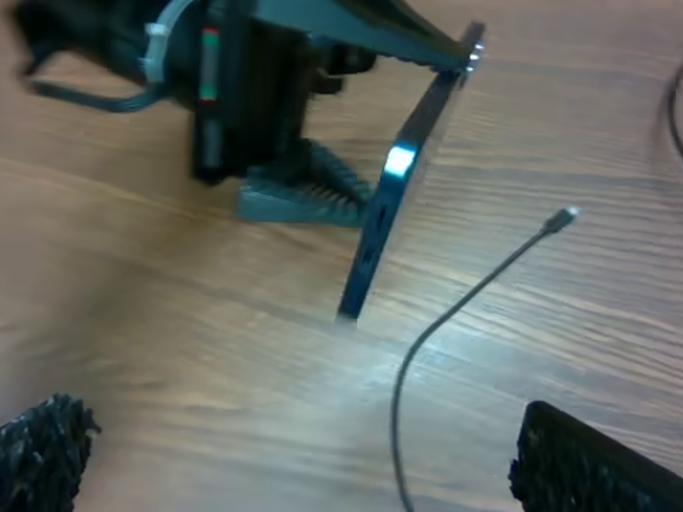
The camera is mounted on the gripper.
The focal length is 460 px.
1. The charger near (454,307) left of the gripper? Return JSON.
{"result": false}
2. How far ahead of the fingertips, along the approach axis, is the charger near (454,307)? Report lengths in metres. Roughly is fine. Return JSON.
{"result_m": 0.26}
